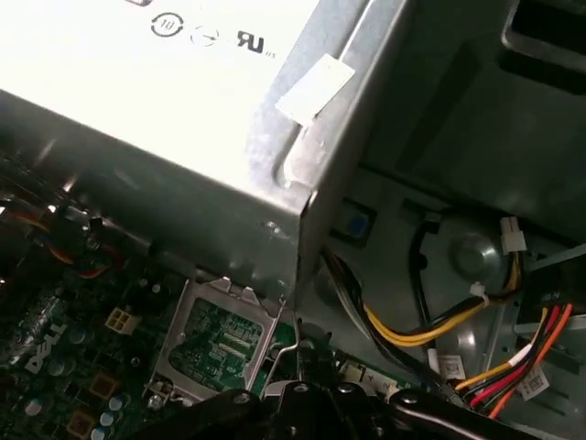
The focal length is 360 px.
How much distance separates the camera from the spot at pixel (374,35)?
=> about 0.07 m
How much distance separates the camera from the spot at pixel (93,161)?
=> about 0.09 m
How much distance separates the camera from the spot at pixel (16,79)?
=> about 0.07 m
